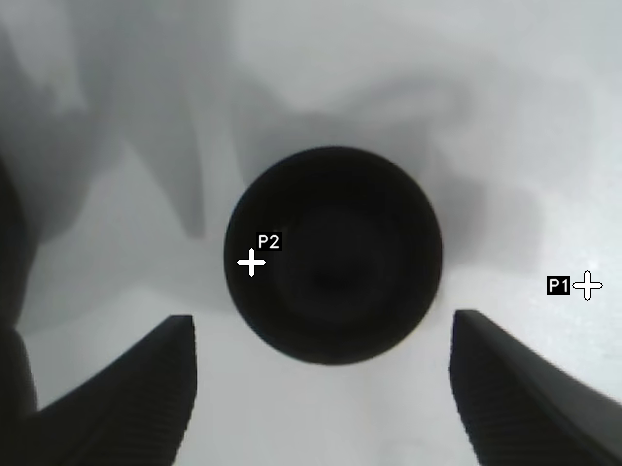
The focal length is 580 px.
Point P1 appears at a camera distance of 163 mm.
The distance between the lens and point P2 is 174 mm.
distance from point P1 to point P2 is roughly 95 mm
